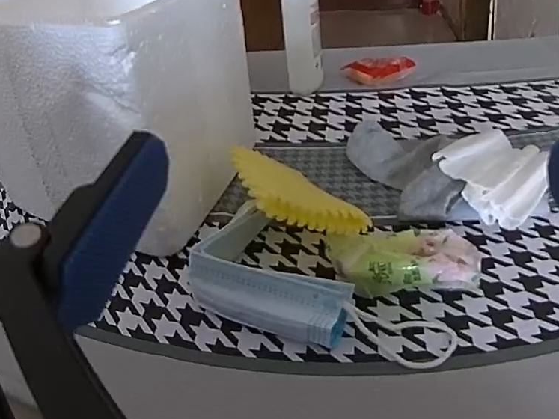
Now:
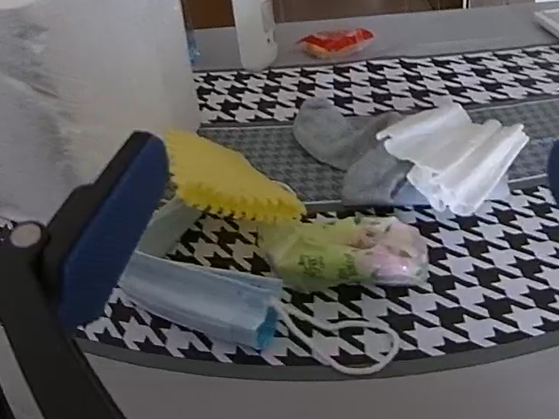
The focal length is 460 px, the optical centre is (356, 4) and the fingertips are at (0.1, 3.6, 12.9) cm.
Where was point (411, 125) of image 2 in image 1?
[460, 148]
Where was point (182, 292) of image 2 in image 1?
[257, 296]
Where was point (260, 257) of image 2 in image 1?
[324, 266]
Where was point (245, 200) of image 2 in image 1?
[320, 212]
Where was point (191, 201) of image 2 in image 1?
[272, 213]
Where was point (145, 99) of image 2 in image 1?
[213, 118]
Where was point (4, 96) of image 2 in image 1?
[84, 110]
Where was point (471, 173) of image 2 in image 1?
[516, 191]
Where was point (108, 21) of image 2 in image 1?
[185, 43]
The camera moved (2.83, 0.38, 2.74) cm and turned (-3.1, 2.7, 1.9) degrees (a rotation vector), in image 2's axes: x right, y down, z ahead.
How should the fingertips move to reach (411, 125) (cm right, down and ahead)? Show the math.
In image 1: (460, 148)
Lens distortion: too large to triangulate
Depth ~ 30.1 cm
Right of the camera ~ 3.7 cm
Down from the camera ~ 8.2 cm
Offset = (right, down, depth) - fingertips = (3.7, 8.2, 30.1) - (0.1, 3.6, 12.9) = (3.6, 4.6, 17.2) cm
Between the fingers? no
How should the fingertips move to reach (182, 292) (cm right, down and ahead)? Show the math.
In image 1: (257, 296)
Lens distortion: too large to triangulate
Depth ~ 17.4 cm
Right of the camera ~ -8.2 cm
Down from the camera ~ 13.6 cm
Offset = (right, down, depth) - fingertips = (-8.2, 13.6, 17.4) - (0.1, 3.6, 12.9) = (-8.3, 10.0, 4.5) cm
Between the fingers? no
